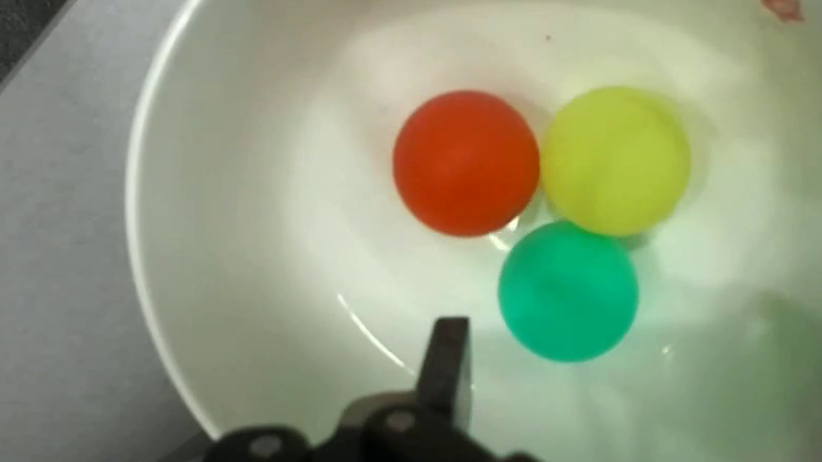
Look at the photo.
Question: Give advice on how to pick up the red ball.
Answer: Grip it gently around its middle so it doesn't roll or slip away.

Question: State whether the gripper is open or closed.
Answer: Can't tell from this view.

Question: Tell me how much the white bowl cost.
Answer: The photo can't show its price.

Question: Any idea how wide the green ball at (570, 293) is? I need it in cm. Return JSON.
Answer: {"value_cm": 4.0}

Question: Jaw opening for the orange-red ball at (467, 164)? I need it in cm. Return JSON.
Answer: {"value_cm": 4.0}

